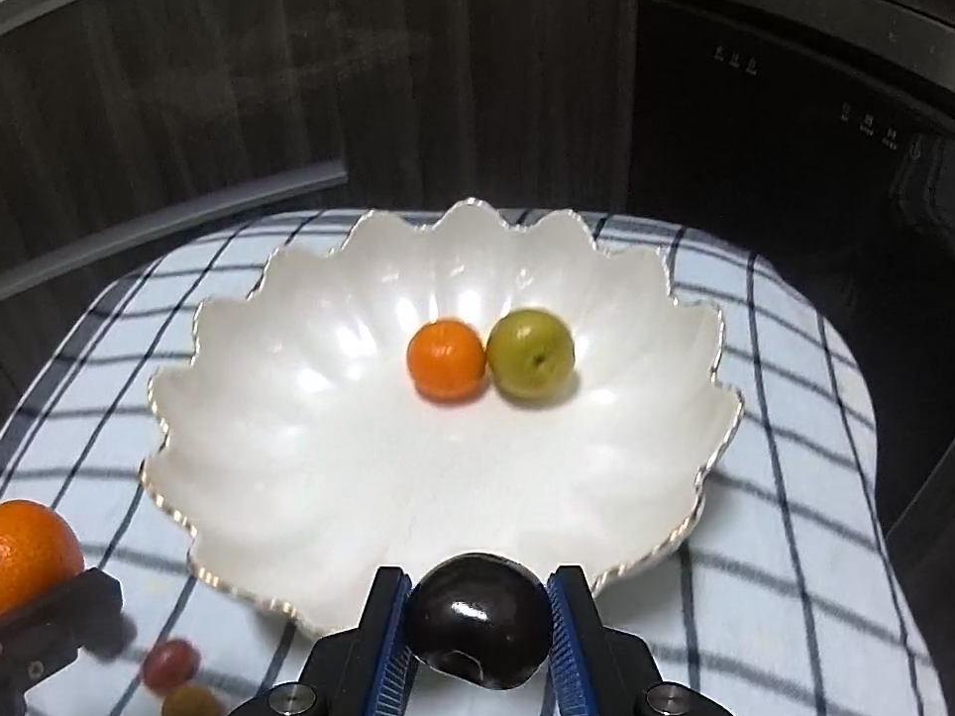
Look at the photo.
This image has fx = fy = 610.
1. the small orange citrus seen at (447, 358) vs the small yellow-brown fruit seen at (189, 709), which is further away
the small orange citrus
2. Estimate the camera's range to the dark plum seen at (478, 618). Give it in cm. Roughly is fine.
11 cm
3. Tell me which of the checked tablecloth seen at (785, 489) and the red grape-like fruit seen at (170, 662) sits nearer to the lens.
the red grape-like fruit
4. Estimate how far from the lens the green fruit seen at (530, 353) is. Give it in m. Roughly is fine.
0.31 m
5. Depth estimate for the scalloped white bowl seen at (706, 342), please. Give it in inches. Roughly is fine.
11 in
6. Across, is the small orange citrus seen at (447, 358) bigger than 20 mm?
yes
